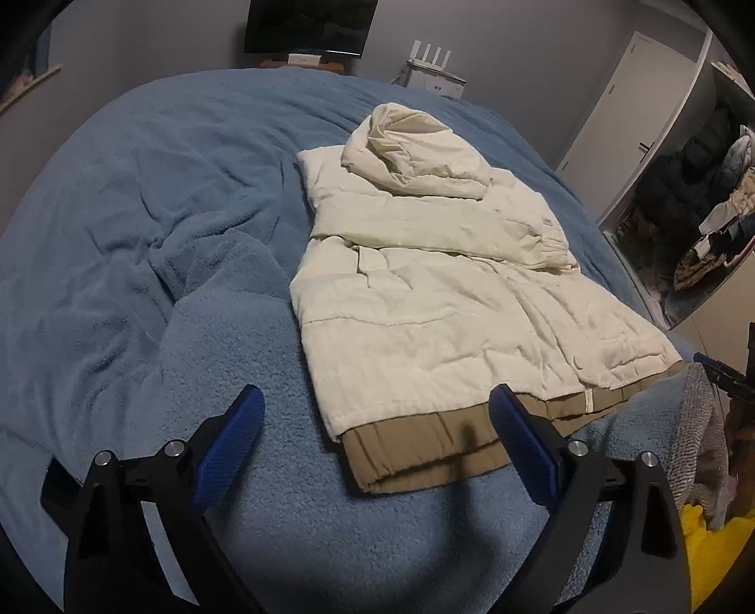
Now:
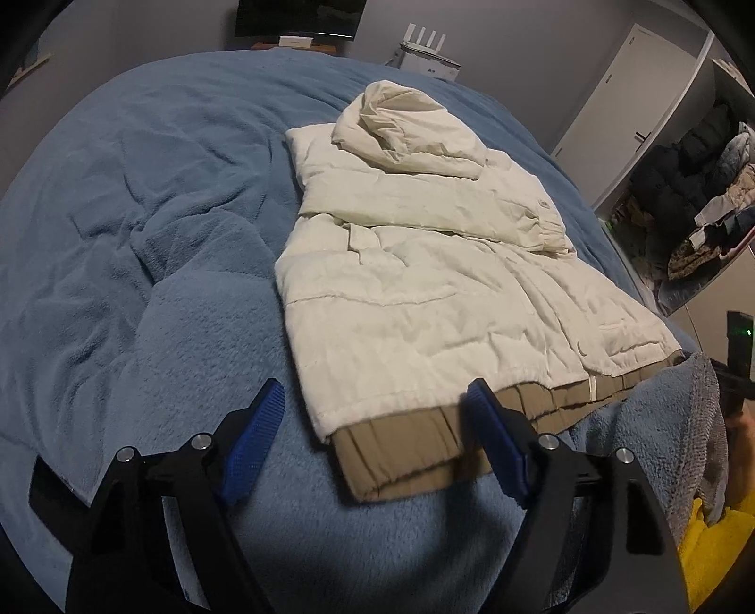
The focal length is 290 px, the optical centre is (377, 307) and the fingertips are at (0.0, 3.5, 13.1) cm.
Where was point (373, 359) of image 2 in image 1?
[378, 373]
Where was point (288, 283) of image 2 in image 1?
[302, 305]
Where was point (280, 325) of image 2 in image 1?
[296, 342]
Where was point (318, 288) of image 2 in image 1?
[330, 310]
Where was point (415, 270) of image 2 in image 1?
[417, 293]
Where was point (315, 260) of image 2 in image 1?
[327, 284]
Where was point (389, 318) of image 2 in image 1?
[393, 337]
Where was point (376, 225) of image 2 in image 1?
[384, 246]
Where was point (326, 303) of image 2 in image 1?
[337, 324]
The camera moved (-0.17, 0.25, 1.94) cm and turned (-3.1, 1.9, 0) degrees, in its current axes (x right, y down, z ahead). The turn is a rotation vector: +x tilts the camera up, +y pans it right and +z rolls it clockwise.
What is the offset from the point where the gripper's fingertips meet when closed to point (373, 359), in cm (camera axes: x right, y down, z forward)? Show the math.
Same point in image 1: (378, 373)
Lens distortion: small
With the camera's turn undone = (378, 373) rotated by (3.1, -1.9, 0) degrees = (368, 357)
Shift in x = 368 - 373 = -5 px, too small to triangulate
Estimated depth: about 11.8 cm
Right of the camera = (x - centre x) * depth / focal length = (373 - 377) * 11.8 / 290 = -0.2 cm
Down from the camera = (y - centre y) * depth / focal length = (359 - 307) * 11.8 / 290 = 2.1 cm
From the fingertips = (right, down, depth) - fingertips = (-0.2, 2.1, 11.8) - (0.0, 3.5, 13.1) = (-0.2, -1.4, -1.3) cm
Would the fingertips close on that exact spot? maybe
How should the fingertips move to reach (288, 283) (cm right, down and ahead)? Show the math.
Same point in image 1: (302, 305)
Lens distortion: small
With the camera's turn undone = (302, 305) rotated by (3.1, -1.9, 0) degrees = (291, 289)
Shift in y = 289 - 283 = 6 px, too small to triangulate
Estimated depth: about 15.1 cm
Right of the camera: about -4.8 cm
Down from the camera: about -1.3 cm
From the fingertips = (right, down, depth) - fingertips = (-4.8, -1.3, 15.1) - (0.0, 3.5, 13.1) = (-4.8, -4.8, 2.0) cm
Would the fingertips close on that exact spot? no
